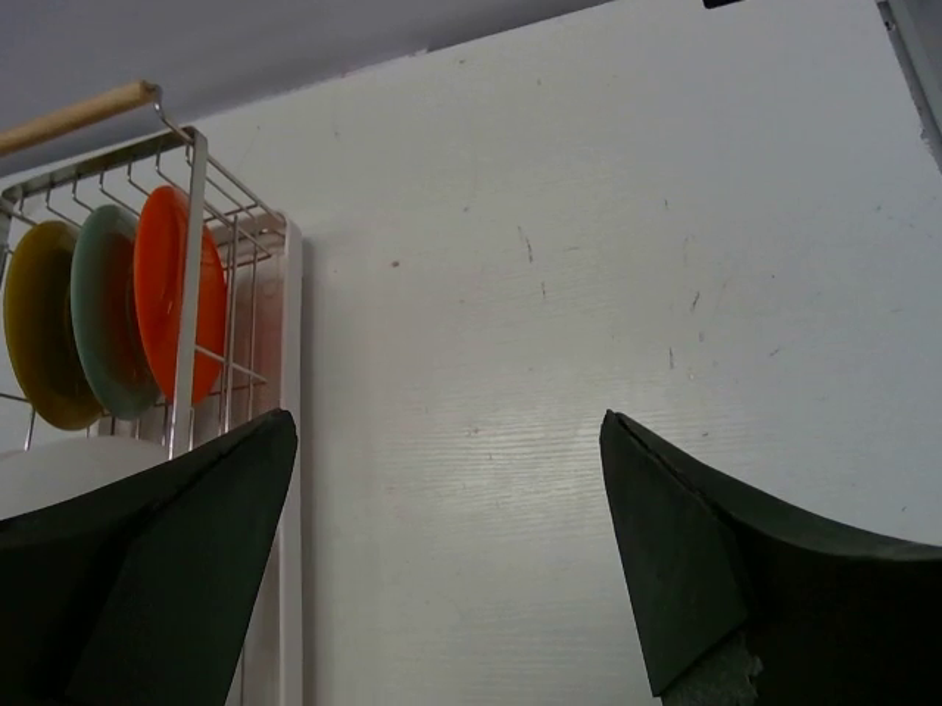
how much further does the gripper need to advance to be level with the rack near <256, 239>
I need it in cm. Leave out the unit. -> 30.0
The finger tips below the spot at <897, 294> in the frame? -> yes
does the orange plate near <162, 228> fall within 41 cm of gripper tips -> yes
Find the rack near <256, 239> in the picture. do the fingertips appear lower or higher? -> lower
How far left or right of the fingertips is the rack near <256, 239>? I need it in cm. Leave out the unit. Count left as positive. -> 17.5
